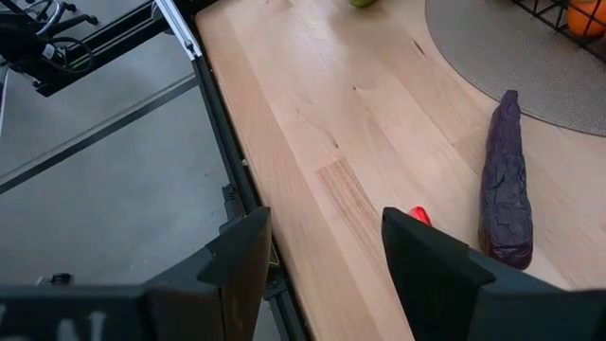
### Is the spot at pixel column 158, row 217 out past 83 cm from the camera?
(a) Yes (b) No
a

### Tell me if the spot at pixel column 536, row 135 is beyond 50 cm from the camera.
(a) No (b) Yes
a

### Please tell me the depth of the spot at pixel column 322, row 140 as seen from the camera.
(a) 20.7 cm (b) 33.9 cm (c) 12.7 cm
b

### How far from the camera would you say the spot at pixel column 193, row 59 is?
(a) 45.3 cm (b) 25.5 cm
a

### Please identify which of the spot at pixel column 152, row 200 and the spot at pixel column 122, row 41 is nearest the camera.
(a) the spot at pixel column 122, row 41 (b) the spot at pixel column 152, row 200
a

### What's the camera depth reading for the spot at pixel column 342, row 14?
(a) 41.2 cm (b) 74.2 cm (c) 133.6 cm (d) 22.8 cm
a

